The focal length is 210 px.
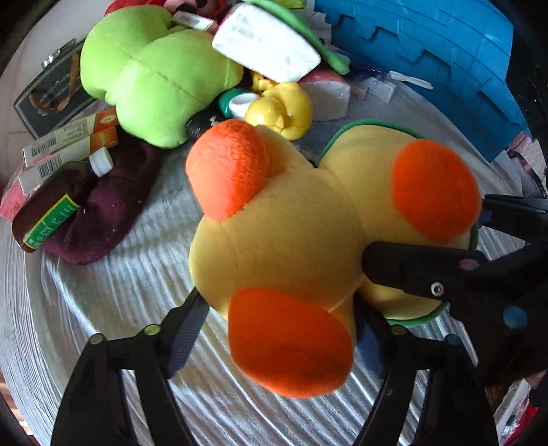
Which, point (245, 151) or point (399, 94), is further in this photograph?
point (399, 94)

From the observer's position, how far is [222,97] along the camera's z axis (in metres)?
0.179

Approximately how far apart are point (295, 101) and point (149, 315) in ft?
0.709

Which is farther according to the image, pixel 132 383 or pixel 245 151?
pixel 132 383

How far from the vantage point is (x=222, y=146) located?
0.079m

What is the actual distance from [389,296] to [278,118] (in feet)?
0.490

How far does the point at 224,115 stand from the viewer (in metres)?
0.181

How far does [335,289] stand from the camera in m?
0.085

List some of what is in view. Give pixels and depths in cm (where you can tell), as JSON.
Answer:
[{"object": "small yellow rubber duck", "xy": [281, 110], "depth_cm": 15.4}, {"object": "maroon cloth", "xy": [110, 209], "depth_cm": 15.7}, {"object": "brown bottle", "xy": [48, 216]}, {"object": "yellow duck plush", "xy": [284, 237], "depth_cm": 8.4}, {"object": "lime green plush", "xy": [161, 75], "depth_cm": 13.0}, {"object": "blue bin", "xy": [445, 58]}]

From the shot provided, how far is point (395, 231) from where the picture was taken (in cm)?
8.0

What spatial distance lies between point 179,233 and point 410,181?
0.168 meters

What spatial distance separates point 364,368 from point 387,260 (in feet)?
0.358

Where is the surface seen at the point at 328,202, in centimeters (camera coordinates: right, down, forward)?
(2.4, -1.3, 8.7)

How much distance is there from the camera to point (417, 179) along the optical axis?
71mm

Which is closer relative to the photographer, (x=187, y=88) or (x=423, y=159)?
(x=423, y=159)

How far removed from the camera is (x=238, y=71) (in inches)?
6.56

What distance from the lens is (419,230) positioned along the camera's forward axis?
74mm

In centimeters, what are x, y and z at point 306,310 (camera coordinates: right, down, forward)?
(1.2, 2.9, 7.5)
